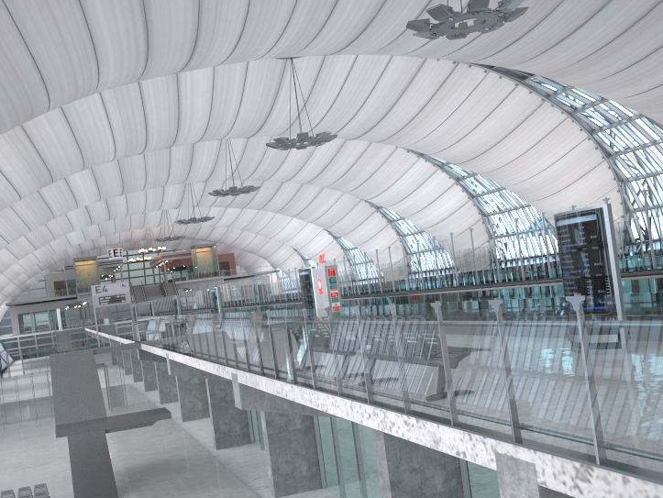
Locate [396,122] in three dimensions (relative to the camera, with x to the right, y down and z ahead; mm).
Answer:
(4262, -8297, 53854)

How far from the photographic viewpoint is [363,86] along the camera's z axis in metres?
49.7

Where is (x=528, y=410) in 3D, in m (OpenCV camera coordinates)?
(1.38, 1.13, 5.69)

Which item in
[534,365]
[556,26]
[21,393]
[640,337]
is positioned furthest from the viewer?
[21,393]

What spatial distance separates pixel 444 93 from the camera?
168 feet

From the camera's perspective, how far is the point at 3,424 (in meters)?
49.8

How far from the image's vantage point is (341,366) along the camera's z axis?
9362 millimetres

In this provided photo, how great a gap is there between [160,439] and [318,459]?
50.2ft

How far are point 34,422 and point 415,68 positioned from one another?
1267 inches

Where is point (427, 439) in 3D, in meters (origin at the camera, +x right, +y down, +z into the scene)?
(0.87, 1.73, 7.37)

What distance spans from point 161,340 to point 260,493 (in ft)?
19.4

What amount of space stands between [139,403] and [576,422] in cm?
5274

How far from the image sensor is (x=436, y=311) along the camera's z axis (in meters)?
6.88

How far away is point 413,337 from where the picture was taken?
7.40 meters

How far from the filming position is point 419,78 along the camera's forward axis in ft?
164

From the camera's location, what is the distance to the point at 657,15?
35.9 meters

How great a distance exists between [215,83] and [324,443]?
26741mm

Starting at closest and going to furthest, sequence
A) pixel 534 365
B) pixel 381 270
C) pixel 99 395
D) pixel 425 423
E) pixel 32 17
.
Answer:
pixel 534 365 → pixel 425 423 → pixel 381 270 → pixel 32 17 → pixel 99 395

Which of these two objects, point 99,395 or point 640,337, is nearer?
point 640,337

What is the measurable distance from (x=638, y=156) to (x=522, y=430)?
51148 millimetres

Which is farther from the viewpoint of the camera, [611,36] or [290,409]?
[611,36]

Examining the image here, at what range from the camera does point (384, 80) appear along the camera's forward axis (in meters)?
49.5

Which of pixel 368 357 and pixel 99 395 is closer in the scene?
pixel 368 357
